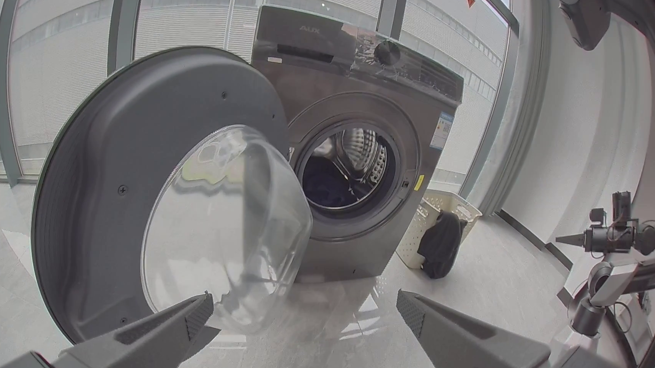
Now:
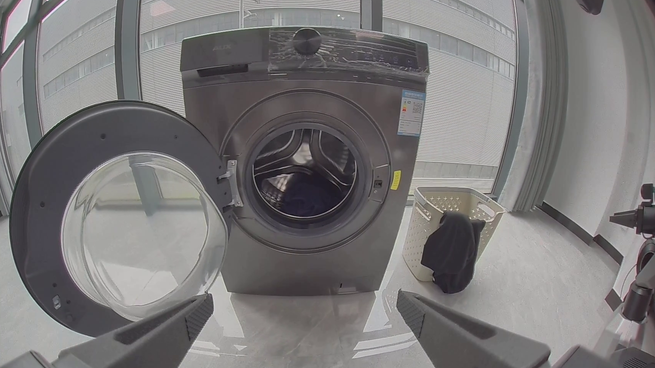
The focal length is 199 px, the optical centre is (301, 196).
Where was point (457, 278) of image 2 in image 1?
[442, 266]
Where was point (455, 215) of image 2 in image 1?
[449, 214]
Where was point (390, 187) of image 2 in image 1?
[413, 188]
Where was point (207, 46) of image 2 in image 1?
[292, 23]
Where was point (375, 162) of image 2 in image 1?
[408, 166]
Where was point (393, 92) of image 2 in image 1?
[434, 112]
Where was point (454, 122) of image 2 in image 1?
hidden
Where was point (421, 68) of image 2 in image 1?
[457, 98]
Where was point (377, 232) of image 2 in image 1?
[394, 225]
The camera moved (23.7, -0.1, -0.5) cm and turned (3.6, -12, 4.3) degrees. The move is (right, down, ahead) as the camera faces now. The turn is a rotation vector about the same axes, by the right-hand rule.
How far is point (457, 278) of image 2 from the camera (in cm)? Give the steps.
In image 1: (442, 266)
Lens distortion: too large to triangulate
Depth by eye ≈ 61.6 cm
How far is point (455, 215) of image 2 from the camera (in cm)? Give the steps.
In image 1: (449, 214)
Lens distortion: too large to triangulate
Depth by eye ≈ 56.6 cm
